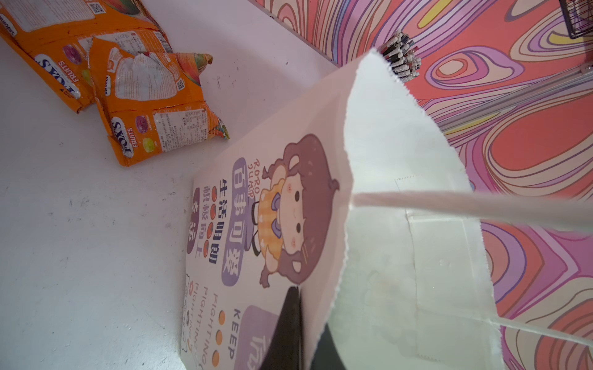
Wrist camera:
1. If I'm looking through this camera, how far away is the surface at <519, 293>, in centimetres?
59.9 cm
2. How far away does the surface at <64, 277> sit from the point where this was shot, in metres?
0.204 m
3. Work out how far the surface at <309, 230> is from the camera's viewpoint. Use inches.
3.6 in
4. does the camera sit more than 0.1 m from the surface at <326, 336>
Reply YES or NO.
NO
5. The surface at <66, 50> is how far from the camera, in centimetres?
21.6 cm
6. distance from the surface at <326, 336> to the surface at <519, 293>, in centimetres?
86.5 cm
